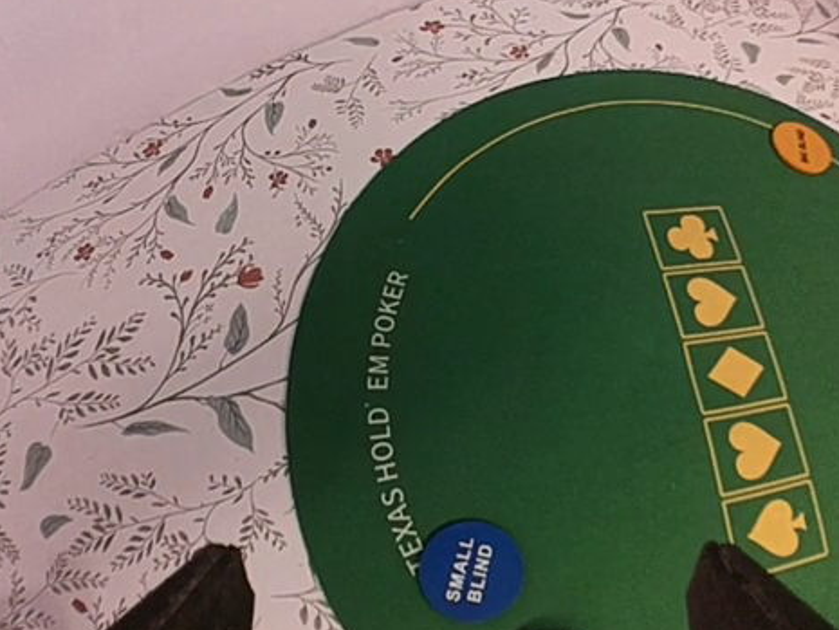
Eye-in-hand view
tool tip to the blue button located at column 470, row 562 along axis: 4.6 inches
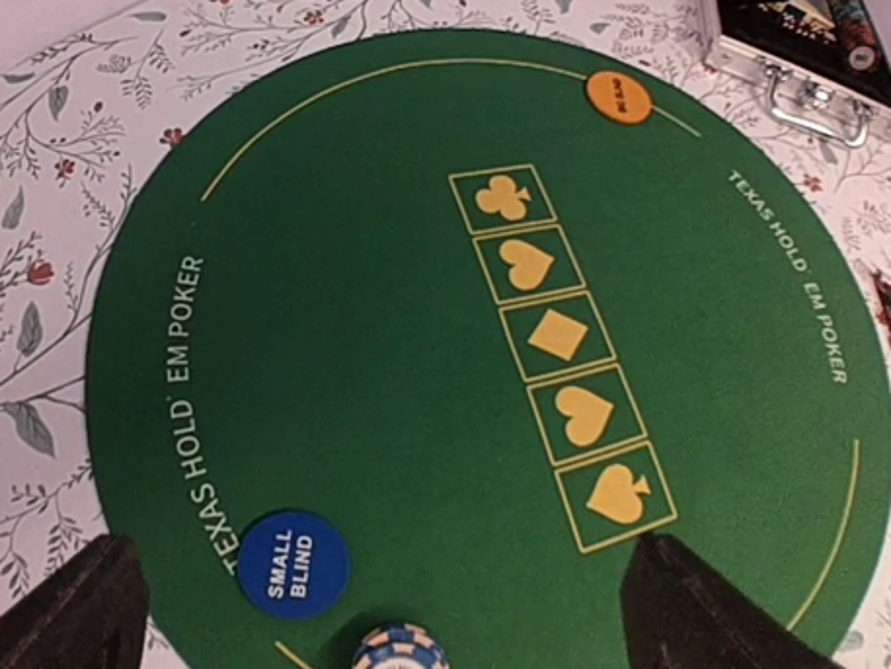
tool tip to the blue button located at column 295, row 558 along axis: 4.6 inches
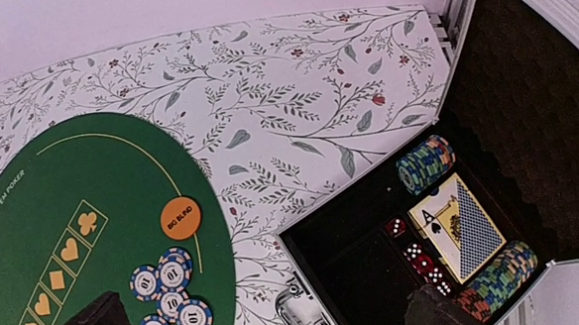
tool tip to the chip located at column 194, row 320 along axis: 5.4 inches
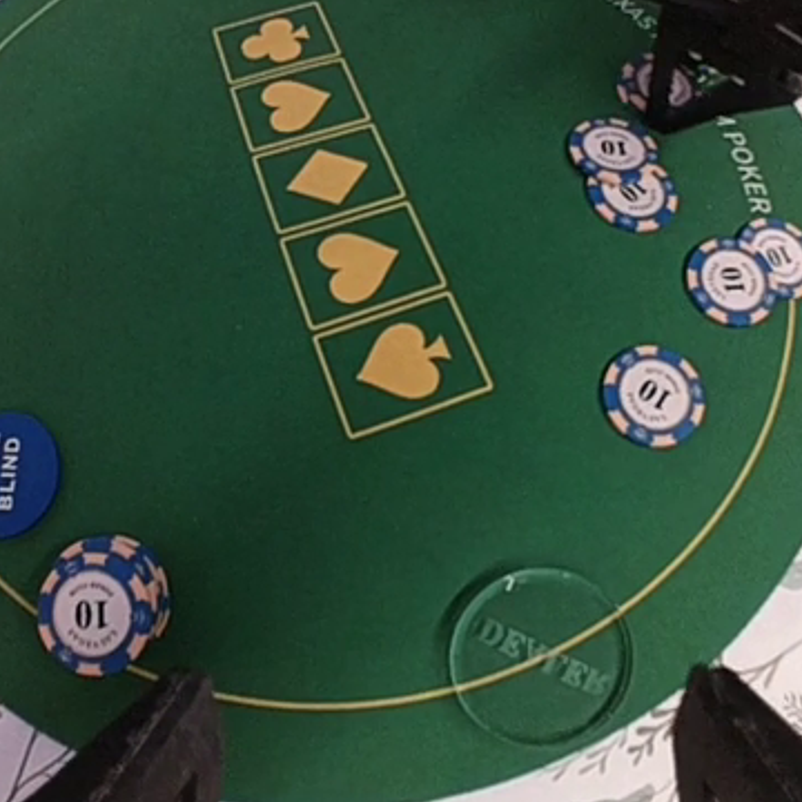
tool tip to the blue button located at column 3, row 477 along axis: 5.2 inches
